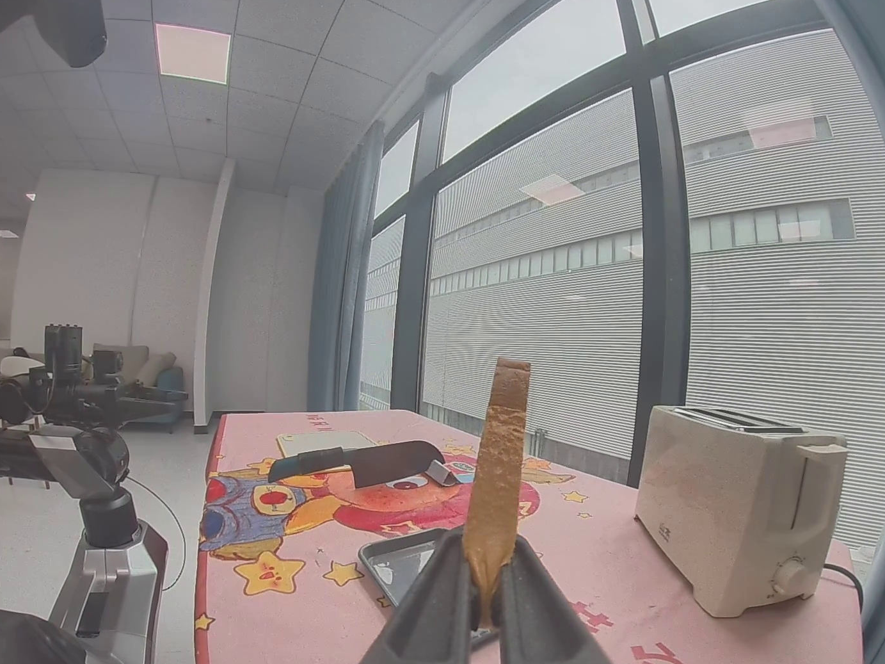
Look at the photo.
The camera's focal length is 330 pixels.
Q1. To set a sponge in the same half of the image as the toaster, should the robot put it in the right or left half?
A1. right

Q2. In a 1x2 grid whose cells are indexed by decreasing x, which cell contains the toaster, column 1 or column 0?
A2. column 0

